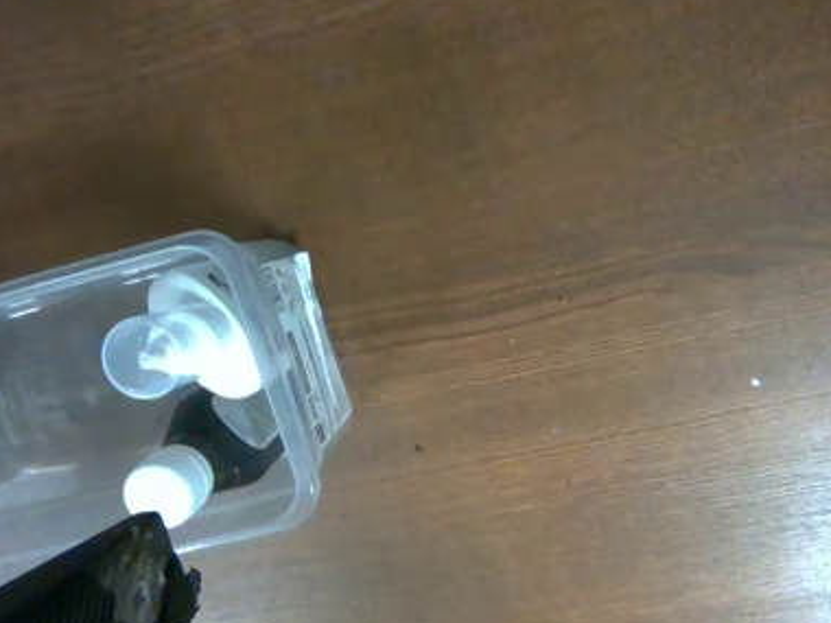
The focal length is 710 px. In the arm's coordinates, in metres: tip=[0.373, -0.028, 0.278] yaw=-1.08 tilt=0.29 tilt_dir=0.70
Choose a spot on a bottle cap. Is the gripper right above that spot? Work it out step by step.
Bottle cap: pixel (167, 488)
Where the gripper would land: (550, 280)
Offset right in the image ≈ -0.154 m
Offset up in the image ≈ -0.073 m
Image right, in the arm's axes = (cos(yaw), sin(yaw)) = (cos(-1.08), sin(-1.08)) = (0.471, -0.882)
Image up, in the arm's axes = (-sin(yaw), cos(yaw)) = (0.882, 0.471)
Move = offset right × image right + offset up × image up = -0.154 × (0.471, -0.882) + (-0.073) × (0.882, 0.471) = (-0.137, 0.101) m
Goal = tip + move = (0.373, -0.028) + (-0.137, 0.101) = (0.236, 0.073) m
Distance to move = √((-0.137)² + 0.101²) = 0.170 m
Lined up (within 0.02 m)? 0.170 ≥ 0.02, so no
